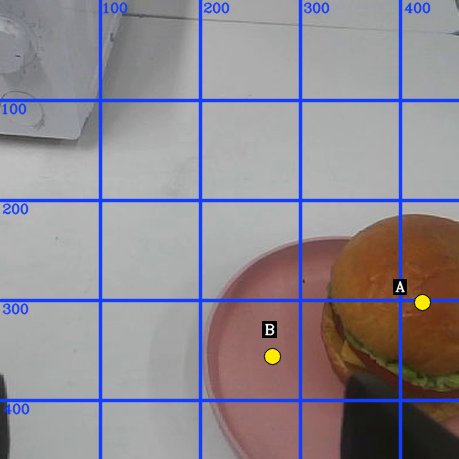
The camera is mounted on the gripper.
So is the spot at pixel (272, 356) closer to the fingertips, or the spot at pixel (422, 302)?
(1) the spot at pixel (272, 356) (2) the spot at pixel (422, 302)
(2)
